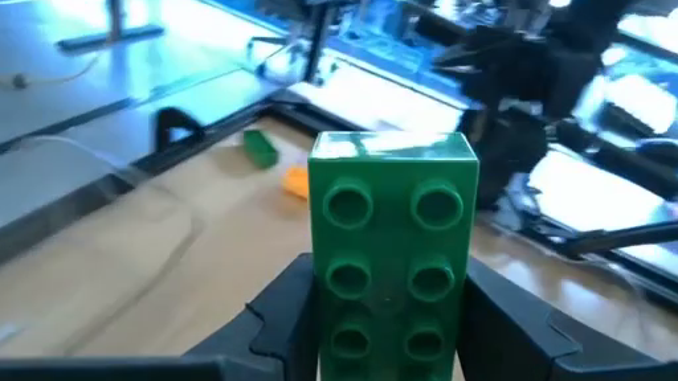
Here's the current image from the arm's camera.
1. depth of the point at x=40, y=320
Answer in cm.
34.1 centimetres from the camera.
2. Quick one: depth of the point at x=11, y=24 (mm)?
Around 2593 millimetres.
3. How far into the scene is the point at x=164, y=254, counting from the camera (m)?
Somewhere near 0.429 metres.
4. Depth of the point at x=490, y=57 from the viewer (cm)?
Depth: 42.2 centimetres.
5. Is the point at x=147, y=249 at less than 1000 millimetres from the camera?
yes
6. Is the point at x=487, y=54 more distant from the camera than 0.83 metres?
no
